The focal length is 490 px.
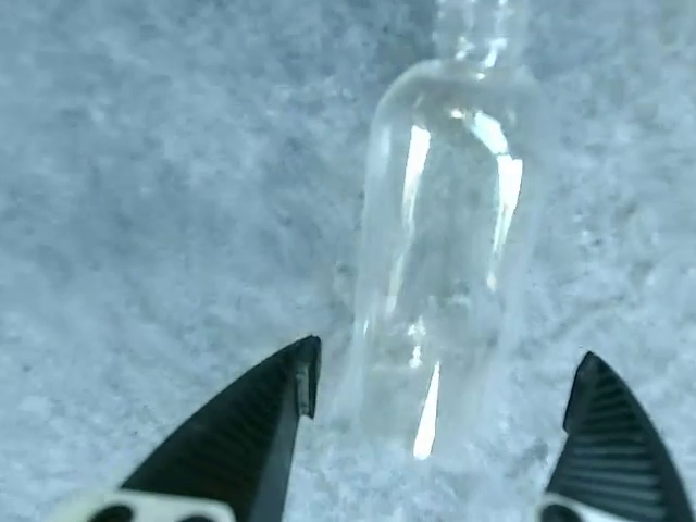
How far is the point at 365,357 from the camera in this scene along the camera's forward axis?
0.16 meters

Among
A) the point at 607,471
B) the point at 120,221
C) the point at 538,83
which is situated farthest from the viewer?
the point at 120,221

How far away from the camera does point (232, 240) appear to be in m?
0.14

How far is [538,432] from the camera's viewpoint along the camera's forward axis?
0.559 feet

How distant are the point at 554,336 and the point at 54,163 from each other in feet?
0.50

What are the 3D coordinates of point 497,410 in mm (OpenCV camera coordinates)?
(47, 51, 167)

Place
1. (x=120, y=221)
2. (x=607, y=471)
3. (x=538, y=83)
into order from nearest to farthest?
(x=607, y=471) < (x=538, y=83) < (x=120, y=221)

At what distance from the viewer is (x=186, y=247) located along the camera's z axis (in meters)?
0.14

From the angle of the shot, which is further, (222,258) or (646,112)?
(222,258)

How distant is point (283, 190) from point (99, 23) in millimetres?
59

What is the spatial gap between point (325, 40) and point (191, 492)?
0.10m

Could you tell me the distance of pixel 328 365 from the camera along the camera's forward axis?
0.16 metres

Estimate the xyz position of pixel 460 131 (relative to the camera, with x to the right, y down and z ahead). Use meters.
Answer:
(0.026, -0.034, 0.127)

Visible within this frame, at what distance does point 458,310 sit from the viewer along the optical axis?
15.0 centimetres

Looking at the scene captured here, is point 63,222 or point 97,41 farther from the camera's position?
point 63,222

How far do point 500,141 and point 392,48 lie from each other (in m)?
0.04

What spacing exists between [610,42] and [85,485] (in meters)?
0.23

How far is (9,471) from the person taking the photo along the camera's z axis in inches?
7.37

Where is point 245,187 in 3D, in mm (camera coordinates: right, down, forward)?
(-32, -21, 136)

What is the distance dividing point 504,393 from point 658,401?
0.05 metres

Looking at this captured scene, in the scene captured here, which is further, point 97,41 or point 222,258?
point 222,258

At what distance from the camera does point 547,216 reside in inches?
5.36

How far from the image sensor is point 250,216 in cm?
14.0
